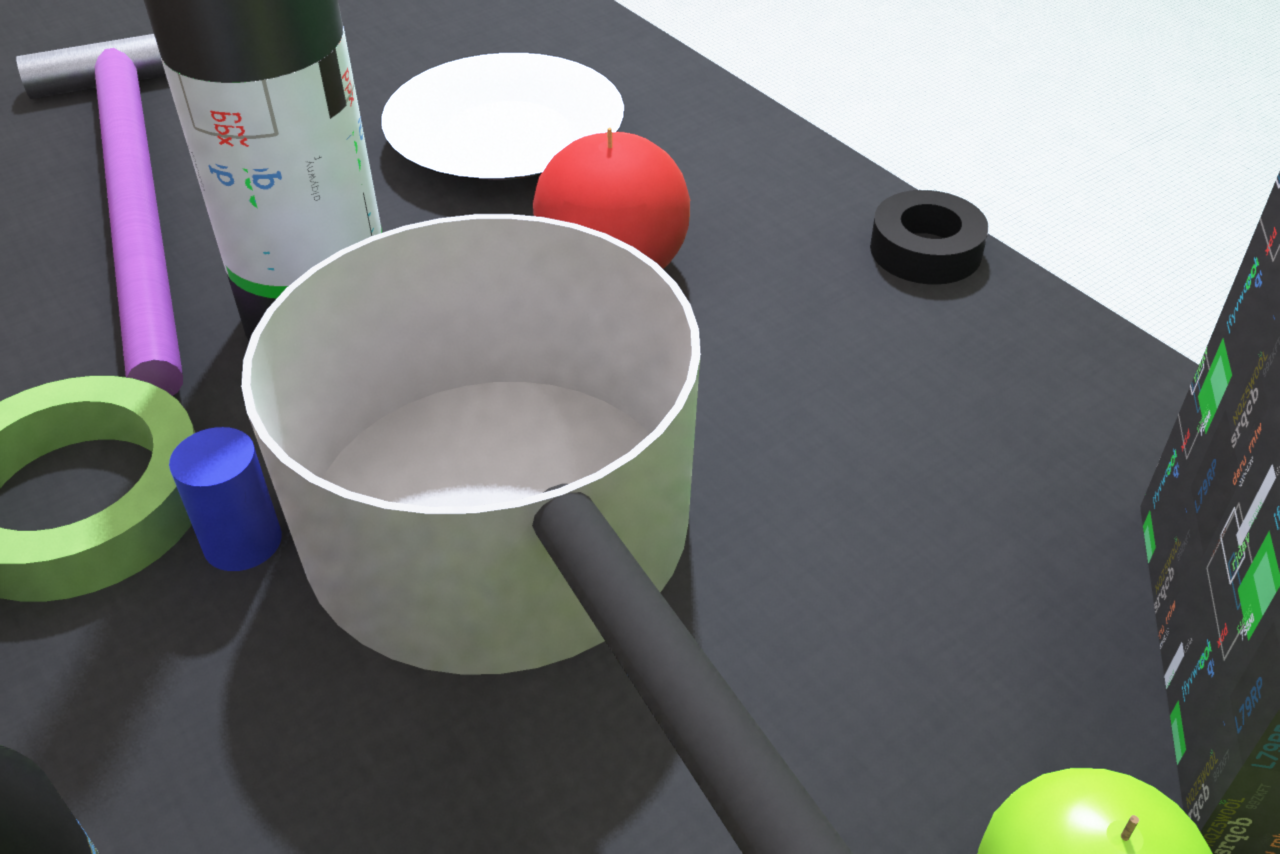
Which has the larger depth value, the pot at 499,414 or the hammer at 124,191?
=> the hammer
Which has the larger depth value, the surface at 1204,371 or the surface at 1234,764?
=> the surface at 1204,371
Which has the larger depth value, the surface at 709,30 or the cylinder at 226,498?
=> the surface at 709,30
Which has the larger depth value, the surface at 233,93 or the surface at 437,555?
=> the surface at 233,93
